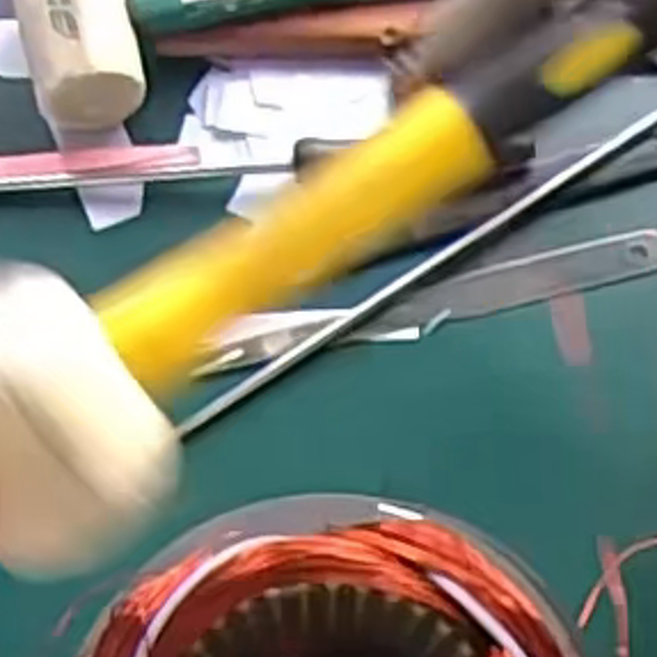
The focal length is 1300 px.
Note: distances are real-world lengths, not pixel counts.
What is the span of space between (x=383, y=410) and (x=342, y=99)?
147 millimetres

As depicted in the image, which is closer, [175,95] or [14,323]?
[14,323]

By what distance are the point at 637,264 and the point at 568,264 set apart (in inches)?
1.19

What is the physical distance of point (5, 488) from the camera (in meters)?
0.275

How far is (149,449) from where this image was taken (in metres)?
0.285

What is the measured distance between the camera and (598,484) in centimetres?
54.9

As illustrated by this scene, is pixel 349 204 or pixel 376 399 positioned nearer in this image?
pixel 349 204

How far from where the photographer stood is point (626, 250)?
1.879 ft

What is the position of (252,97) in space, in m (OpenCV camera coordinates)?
(-0.034, -0.104, 0.601)

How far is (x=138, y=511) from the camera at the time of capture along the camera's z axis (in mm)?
282

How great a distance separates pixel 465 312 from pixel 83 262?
17.2cm

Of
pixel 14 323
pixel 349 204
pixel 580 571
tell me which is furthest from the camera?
pixel 580 571

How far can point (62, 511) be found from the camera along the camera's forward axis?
0.911 feet

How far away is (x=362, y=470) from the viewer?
1.811 feet

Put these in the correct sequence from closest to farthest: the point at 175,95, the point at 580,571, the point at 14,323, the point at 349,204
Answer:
the point at 14,323 → the point at 349,204 → the point at 580,571 → the point at 175,95

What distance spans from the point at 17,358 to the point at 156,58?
357 millimetres

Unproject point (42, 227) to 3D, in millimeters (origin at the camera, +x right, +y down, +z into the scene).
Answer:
(-127, -44, 589)

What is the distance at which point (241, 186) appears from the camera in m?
0.582

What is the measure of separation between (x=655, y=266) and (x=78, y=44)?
10.41 inches

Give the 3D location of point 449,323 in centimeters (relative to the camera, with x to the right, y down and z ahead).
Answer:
(5.2, -0.2, 56.0)

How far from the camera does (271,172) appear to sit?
58.1 centimetres

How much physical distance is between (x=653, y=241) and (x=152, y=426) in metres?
0.344

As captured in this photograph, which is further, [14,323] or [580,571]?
[580,571]
